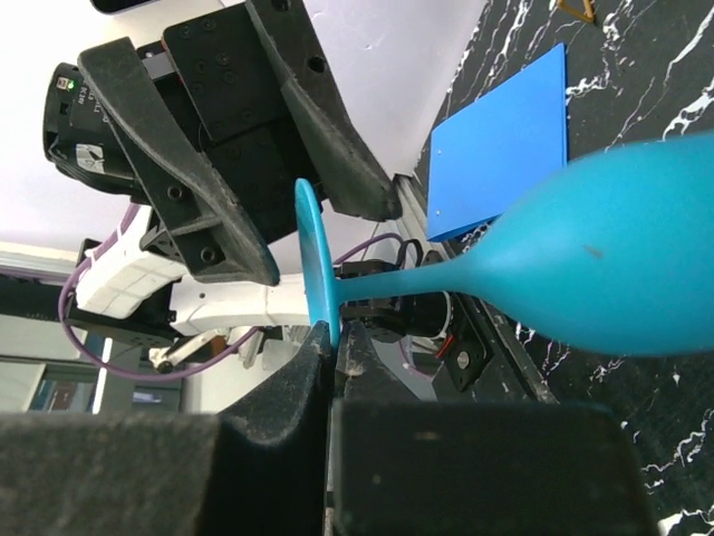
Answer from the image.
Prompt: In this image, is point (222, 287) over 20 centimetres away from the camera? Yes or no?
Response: Yes.

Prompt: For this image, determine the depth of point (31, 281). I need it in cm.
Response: I'd estimate 78.1 centimetres.

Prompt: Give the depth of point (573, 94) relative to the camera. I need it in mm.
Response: 460 millimetres from the camera.

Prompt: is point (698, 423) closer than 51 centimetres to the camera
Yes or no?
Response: Yes.

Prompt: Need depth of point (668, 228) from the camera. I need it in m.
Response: About 0.148 metres from the camera.

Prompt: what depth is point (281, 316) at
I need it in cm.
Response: Approximately 53.8 centimetres.

